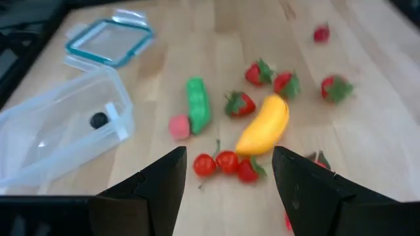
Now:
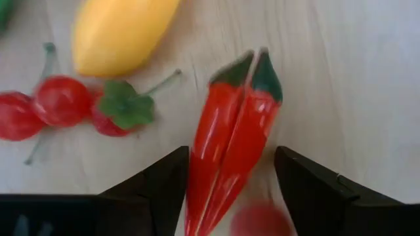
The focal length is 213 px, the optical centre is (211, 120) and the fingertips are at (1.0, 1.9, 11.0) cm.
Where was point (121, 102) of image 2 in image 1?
[257, 164]
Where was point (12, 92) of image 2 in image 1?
[206, 155]
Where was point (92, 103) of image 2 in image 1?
[240, 165]
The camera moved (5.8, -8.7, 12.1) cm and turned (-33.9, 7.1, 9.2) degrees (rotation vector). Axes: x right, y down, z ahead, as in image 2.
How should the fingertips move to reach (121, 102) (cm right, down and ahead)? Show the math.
In image 1: (257, 164)
Lens distortion: small
With the camera's turn undone = (257, 164) rotated by (33.9, -7.1, -9.2) degrees = (227, 27)
Parallax in x = 227 - 121 = 106 px
Pixels from centre = 227 - 211 = 16 px
Depth = (focal length * move right - pixels from centre * move ahead) / parallax = (213 * 5.8 - 16 * 12.1) / 106 = (1235.4 - 193.6) / 106 = 1041.8 / 106 = 9.8 cm
Right of the camera = (x - centre x) * depth / focal length = (121 - 211) * 9.8 / 213 = -4.1 cm
Down from the camera = (y - centre y) * depth / focal length = (102 - 120) * 9.8 / 213 = -0.8 cm
From the fingertips = (right, down, depth) - fingertips = (-4.1, -0.8, 9.8) - (1.0, 1.9, 11.0) = (-5.1, -2.7, -1.2) cm
Would the fingertips close on that exact spot? no
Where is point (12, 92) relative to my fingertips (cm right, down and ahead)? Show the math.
In image 1: (206, 155)
Lens distortion: small
With the camera's turn undone = (206, 155) rotated by (33.9, -7.1, -9.2) degrees = (172, 26)
Parallax in x = 172 - 12 = 160 px
Pixels from centre = 172 - 211 = -39 px
Depth = (focal length * move right - pixels from centre * move ahead) / parallax = (213 * 5.8 - (-39) * 12.1) / 160 = (1235.4 - (-471.9)) / 160 = 1707.3 / 160 = 10.7 cm
Right of the camera: about -10.2 cm
Down from the camera: about -1.4 cm
From the fingertips = (right, down, depth) - fingertips = (-10.2, -1.4, 10.7) - (1.0, 1.9, 11.0) = (-11.2, -3.3, -0.3) cm
Would the fingertips close on that exact spot? no
